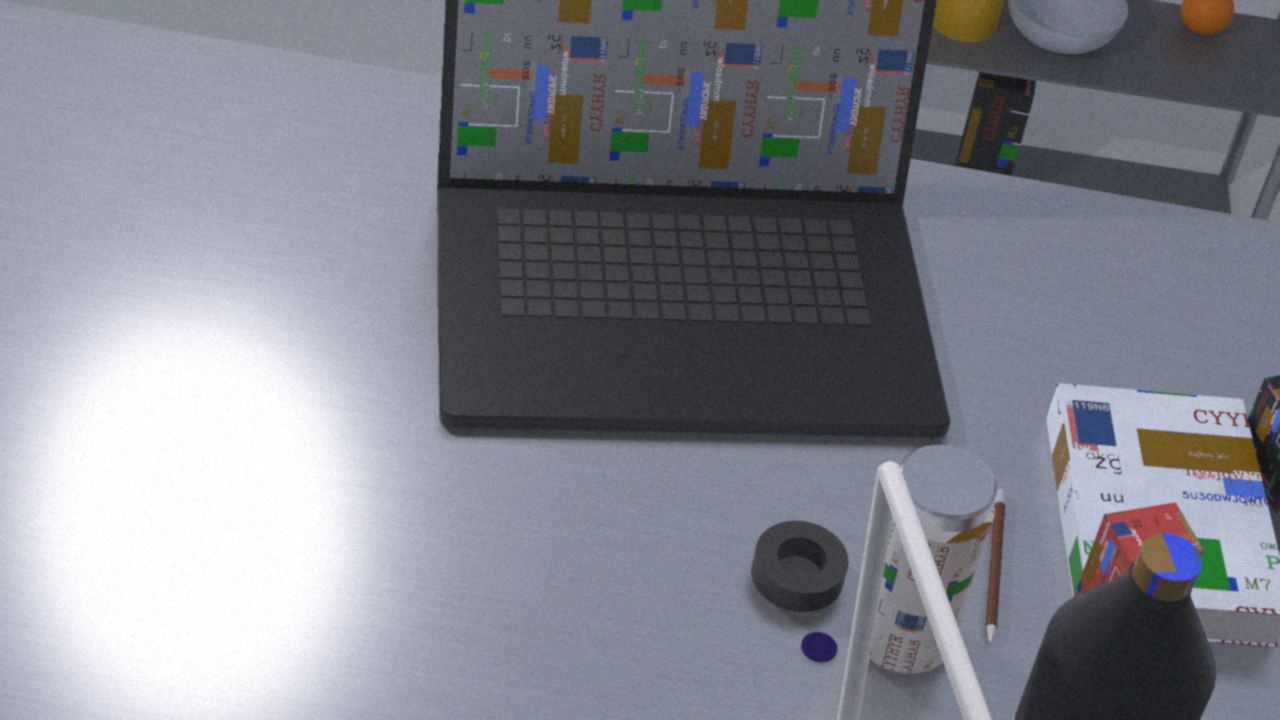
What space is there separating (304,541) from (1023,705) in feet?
1.62

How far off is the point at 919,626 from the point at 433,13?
6.465 feet

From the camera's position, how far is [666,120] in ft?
5.60

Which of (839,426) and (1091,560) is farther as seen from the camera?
(839,426)

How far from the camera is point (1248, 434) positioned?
159.5 centimetres

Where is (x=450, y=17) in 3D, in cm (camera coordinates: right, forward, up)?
(-13.4, 164.8, 24.2)

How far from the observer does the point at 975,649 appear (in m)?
1.48

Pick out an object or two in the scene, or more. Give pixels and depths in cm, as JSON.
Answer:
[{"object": "coin", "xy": [819, 647], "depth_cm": 146.5}]

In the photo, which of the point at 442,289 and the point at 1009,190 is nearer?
the point at 442,289

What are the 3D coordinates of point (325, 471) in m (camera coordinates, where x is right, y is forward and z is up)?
(-0.206, 1.528, -0.073)

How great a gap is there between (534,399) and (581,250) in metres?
0.15

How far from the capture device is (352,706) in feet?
4.59

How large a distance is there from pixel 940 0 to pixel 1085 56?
193 mm

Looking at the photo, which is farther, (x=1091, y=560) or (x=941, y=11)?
(x=941, y=11)

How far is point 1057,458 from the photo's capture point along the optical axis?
62.63 inches

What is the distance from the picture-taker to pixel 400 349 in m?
1.61

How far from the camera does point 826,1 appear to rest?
5.471 feet

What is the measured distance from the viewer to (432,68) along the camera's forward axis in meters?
3.14
